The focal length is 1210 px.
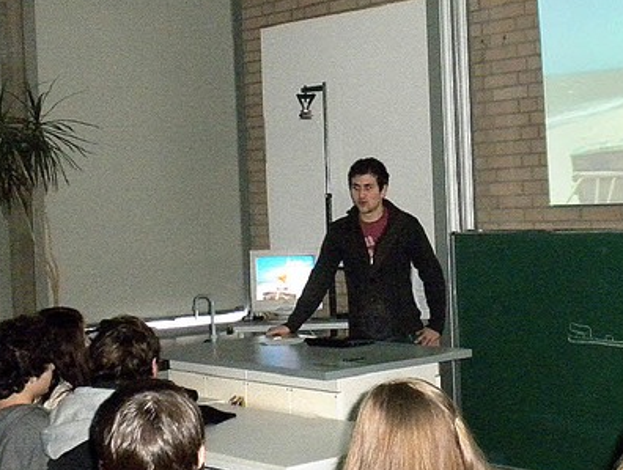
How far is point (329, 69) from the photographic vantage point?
800 cm

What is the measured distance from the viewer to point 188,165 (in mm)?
8455

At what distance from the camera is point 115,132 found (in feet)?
26.5

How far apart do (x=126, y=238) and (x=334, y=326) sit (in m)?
1.81

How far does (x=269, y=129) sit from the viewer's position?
27.9ft

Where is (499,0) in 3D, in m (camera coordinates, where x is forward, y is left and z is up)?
(6.83, -1.06, 1.32)

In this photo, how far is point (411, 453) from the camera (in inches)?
79.3

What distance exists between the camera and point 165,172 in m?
8.34

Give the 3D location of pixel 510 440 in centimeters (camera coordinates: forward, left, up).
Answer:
(601, -100, -103)

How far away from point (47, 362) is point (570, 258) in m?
2.68

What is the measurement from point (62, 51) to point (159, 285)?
1669 mm

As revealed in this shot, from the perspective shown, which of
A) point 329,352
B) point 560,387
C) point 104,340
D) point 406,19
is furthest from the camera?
point 406,19

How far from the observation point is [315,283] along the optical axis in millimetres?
5994

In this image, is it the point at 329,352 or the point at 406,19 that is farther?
the point at 406,19

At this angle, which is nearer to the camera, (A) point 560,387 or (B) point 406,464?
(B) point 406,464

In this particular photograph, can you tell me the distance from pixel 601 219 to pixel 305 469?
10.2ft

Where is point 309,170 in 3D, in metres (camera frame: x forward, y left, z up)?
(8.19, 0.01, 0.43)

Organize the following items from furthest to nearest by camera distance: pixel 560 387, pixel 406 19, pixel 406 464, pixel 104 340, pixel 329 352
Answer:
pixel 406 19
pixel 560 387
pixel 329 352
pixel 104 340
pixel 406 464

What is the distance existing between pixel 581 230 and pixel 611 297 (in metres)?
0.35

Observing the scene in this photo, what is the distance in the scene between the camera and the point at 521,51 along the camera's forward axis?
6.74 m

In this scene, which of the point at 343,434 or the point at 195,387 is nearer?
the point at 343,434

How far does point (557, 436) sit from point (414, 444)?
394 centimetres

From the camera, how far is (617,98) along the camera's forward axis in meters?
6.04
